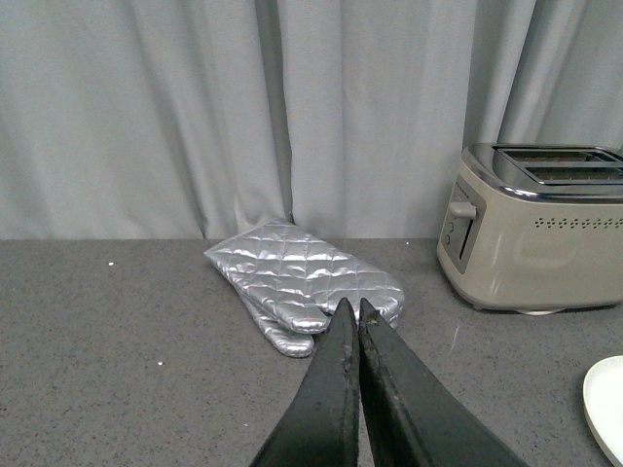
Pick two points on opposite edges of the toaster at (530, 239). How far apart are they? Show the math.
True span ≈ 23.2 cm
Edges: (530, 145), (530, 313)
Apparent span = 313 − 145 = 168 px
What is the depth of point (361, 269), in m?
0.529
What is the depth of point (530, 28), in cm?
53.0
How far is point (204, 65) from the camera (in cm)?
52.0
